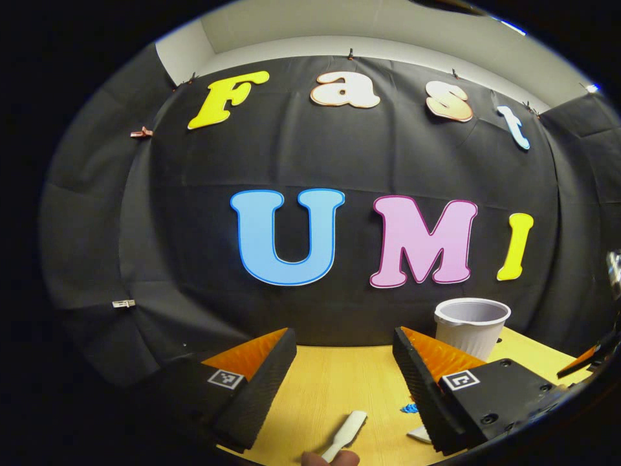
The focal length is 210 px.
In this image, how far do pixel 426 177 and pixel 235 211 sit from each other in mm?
608

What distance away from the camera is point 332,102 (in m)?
0.557

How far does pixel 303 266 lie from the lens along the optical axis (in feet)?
1.972

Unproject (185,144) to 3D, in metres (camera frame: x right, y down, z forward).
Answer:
(-0.502, -0.384, 0.634)

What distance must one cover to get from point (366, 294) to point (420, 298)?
0.619ft

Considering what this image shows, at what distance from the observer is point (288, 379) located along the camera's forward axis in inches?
19.14

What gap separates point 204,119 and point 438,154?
0.875 m

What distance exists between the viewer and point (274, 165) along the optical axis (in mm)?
594

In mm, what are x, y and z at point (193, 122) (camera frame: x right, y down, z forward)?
(-500, -502, 627)

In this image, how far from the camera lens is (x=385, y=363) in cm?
53.6

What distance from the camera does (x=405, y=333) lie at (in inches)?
5.16

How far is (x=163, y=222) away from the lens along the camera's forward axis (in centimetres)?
65.8

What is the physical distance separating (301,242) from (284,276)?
127 mm

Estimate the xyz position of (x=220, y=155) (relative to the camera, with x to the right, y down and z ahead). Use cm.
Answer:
(-31.3, -29.3, 61.4)

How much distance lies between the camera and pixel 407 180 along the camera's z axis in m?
0.555

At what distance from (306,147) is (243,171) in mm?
212

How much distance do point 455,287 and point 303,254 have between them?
1.755ft

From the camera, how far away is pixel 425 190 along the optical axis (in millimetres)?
551
